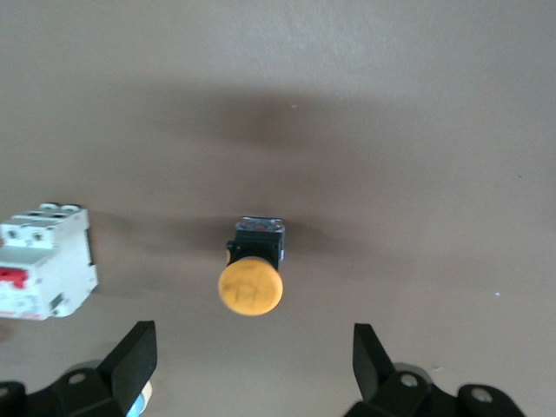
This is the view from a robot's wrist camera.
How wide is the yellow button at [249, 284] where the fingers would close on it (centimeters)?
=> 3.7 centimeters.
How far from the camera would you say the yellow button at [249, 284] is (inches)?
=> 7.7 inches.
